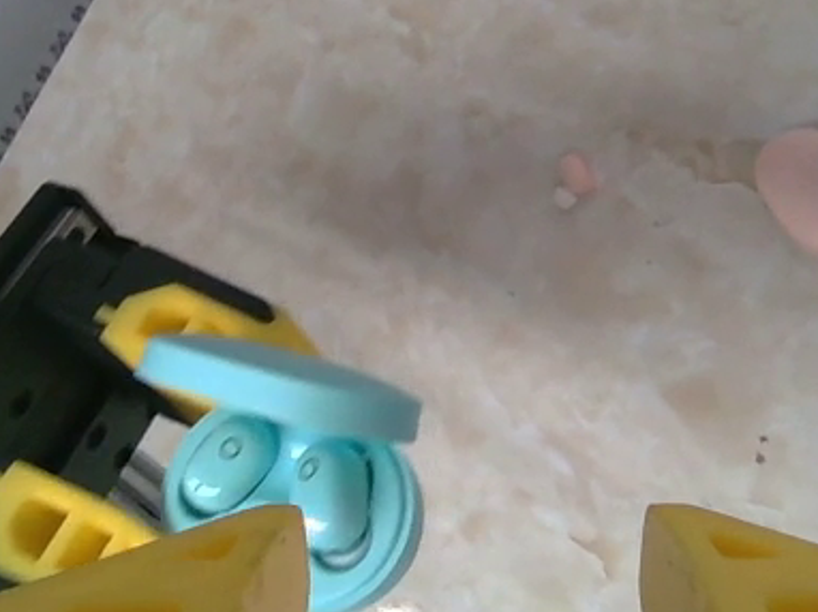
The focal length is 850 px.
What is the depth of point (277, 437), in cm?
18.0
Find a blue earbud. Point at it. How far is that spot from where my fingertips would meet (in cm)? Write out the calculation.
Where the fingertips would meet: pixel (475, 545), depth ≈ 9.3 cm
Blue earbud: pixel (234, 459), depth ≈ 17.9 cm
Ahead = object depth − fingertip depth = 17.9 − 9.3 = 8.6 cm
Right of the fingertips ≈ -5.1 cm
Down from the fingertips ≈ 1.4 cm
Distance = √(ahead² + right² + down²) = √(8.6² + (-5.1)² + 1.4²) = 10.1 cm
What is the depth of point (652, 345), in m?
0.395
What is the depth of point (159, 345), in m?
0.159
